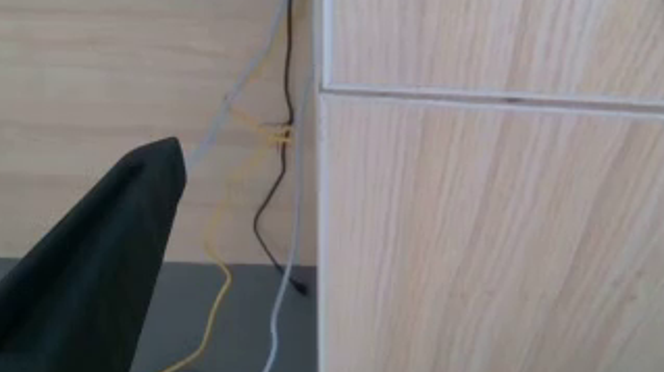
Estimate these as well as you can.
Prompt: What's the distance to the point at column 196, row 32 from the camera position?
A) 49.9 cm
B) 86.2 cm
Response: B

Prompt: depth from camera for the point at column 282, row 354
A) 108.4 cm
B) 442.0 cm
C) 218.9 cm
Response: A

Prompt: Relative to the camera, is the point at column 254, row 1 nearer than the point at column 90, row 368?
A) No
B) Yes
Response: A

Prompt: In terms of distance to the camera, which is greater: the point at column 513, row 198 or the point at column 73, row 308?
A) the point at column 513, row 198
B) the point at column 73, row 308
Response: A

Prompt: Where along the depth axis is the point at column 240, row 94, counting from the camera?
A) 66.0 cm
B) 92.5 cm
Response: B

